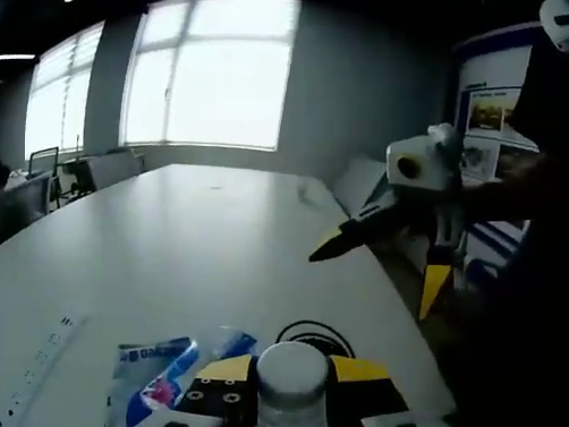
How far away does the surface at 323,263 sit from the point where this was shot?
Around 51.0 centimetres.
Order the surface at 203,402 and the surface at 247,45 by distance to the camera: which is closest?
The surface at 203,402.
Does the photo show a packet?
Yes.
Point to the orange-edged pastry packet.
Not found.
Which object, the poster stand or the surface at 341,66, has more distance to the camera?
The surface at 341,66.
